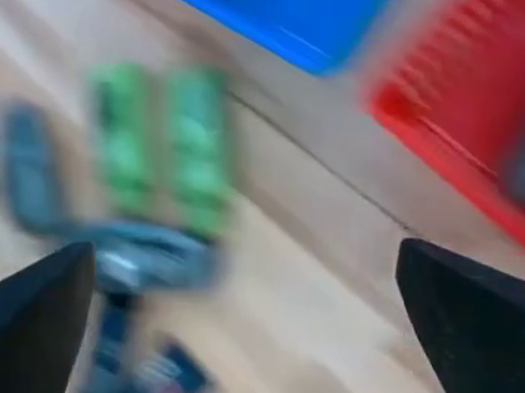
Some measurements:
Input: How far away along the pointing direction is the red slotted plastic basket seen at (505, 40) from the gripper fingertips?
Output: approximately 0.145 m
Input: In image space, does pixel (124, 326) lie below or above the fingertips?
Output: below
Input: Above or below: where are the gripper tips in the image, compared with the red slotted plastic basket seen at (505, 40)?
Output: below
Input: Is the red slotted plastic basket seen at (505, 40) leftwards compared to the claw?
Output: no
